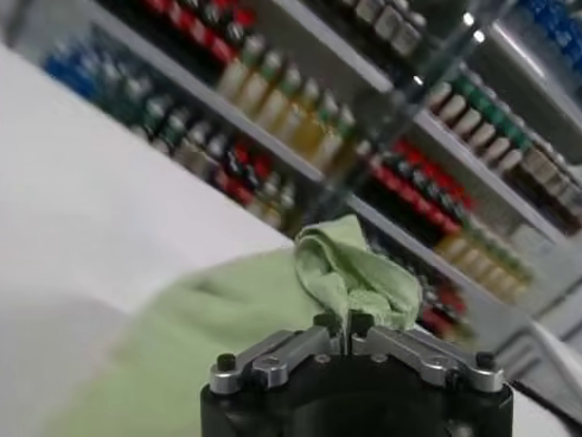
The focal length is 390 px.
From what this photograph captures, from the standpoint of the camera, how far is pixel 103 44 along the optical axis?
1.38 metres

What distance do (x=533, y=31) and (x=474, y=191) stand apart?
701 millimetres

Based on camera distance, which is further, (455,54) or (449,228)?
(449,228)

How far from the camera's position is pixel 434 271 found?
5.555 feet

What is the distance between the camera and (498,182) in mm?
1358

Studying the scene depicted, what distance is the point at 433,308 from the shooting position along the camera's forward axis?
61.09 inches

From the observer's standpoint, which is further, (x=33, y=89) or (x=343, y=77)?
(x=343, y=77)

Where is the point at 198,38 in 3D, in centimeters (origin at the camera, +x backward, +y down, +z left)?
(-118.5, -53.1, 27.1)

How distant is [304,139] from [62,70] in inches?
29.57

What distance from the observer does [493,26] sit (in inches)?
44.80

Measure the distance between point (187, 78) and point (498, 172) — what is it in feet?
3.64

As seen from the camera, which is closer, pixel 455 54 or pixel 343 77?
pixel 455 54

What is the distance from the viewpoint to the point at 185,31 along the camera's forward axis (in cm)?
118.1

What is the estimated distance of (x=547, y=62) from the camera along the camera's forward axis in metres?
1.24

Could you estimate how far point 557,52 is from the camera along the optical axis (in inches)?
47.95

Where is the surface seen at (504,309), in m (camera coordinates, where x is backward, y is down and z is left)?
(-1.552, 0.377, -0.888)

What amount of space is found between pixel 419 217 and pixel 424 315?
42.3 centimetres

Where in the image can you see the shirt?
(349,277)
